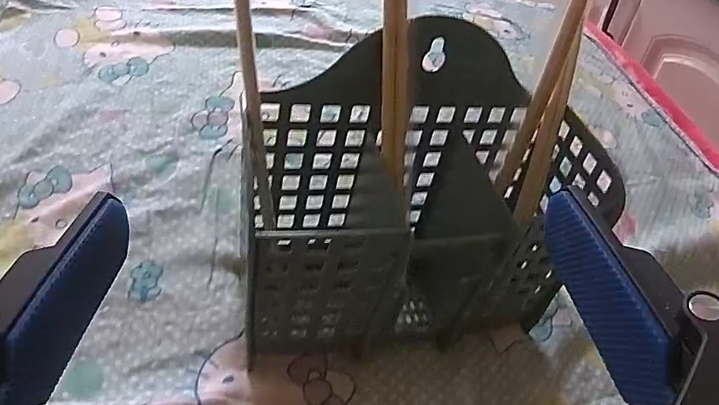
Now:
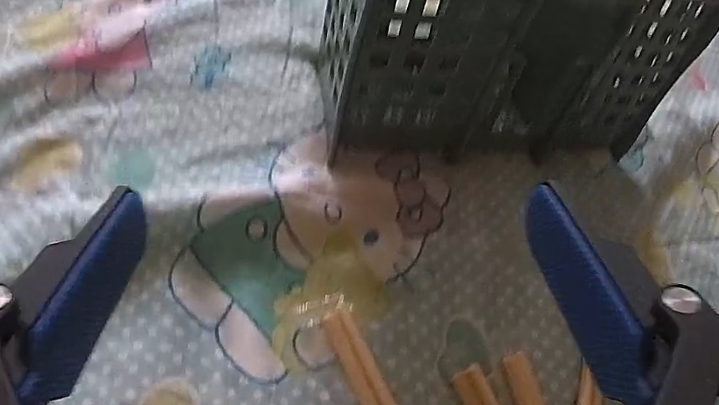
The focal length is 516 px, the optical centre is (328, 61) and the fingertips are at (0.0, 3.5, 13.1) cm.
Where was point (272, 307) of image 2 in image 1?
out of view
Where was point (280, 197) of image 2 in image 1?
out of view
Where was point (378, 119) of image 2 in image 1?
[285, 336]
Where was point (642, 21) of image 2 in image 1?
[526, 239]
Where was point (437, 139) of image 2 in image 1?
[342, 343]
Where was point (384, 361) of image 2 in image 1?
out of view
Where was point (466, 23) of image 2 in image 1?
[346, 275]
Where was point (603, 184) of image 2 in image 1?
[508, 360]
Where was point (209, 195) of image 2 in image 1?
[146, 403]
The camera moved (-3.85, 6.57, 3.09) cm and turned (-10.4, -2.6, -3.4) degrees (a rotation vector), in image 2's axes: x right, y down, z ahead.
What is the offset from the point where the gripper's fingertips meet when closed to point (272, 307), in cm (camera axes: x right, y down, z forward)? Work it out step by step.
Same point in image 1: out of view, so can't triangulate
Depth ≈ 16.9 cm
Right of the camera ≈ -2.0 cm
Down from the camera ≈ 8.8 cm
From the fingertips = (right, down, depth) - fingertips = (-2.0, 8.8, 16.9) - (0.0, 3.5, 13.1) = (-2.0, 5.3, 3.8) cm
Would closing now pinch that exact spot? no
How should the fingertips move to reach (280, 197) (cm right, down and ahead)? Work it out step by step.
Same point in image 1: out of view, so can't triangulate
Depth ≈ 19.3 cm
Right of the camera = (x - centre x) · depth / focal length = (280 - 328) · 19.3 / 516 = -1.8 cm
Down from the camera = (y - centre y) · depth / focal length = (197 - 61) · 19.3 / 516 = 5.1 cm
From the fingertips = (right, down, depth) - fingertips = (-1.8, 5.1, 19.3) - (0.0, 3.5, 13.1) = (-1.8, 1.6, 6.2) cm
Would closing now pinch that exact spot? no
